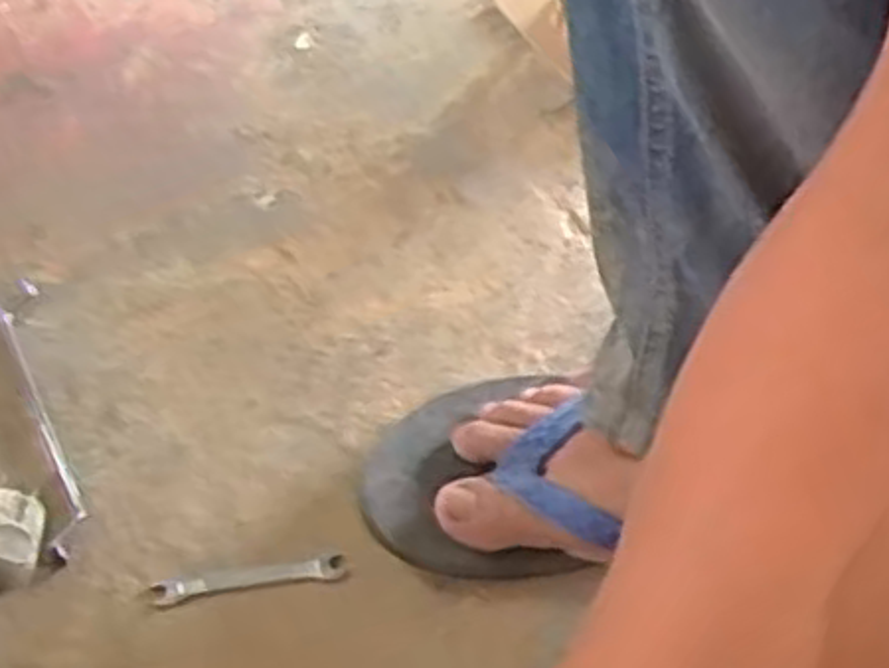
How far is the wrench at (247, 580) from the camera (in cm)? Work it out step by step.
Opposite edges: (148, 596), (346, 565)
Physical size across the line of sight ~ 9.9 cm
Size in the image = sqrt((346 - 148)**2 + (596 - 565)**2) = 200 px
Focal length ~ 1210 px
Distance from the camera = focal length * physical size / size in the image = 1210 * 9.9 / 200 = 59.9 cm
